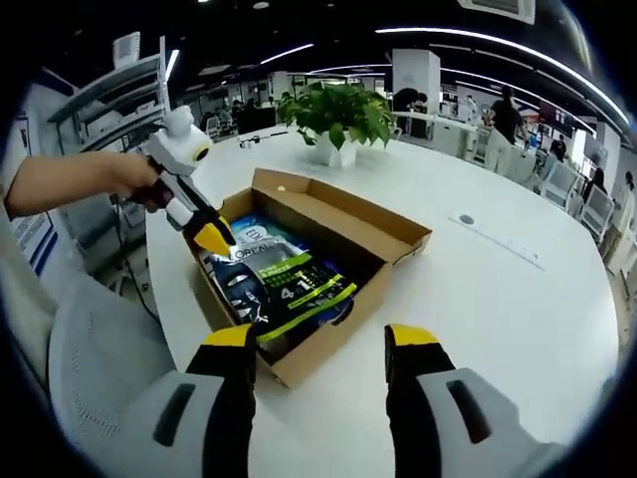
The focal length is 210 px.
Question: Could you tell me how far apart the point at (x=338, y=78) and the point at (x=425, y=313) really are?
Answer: approximately 22.9 feet

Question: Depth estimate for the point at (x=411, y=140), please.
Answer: approximately 12.4 feet

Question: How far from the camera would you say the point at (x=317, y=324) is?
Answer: approximately 0.6 feet

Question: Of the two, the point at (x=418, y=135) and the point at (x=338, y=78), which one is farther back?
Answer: the point at (x=338, y=78)

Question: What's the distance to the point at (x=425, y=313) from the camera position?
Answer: approximately 0.8 feet

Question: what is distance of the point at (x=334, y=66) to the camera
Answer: approximately 16.0 feet

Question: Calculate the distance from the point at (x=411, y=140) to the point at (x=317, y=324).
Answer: approximately 15.0 feet

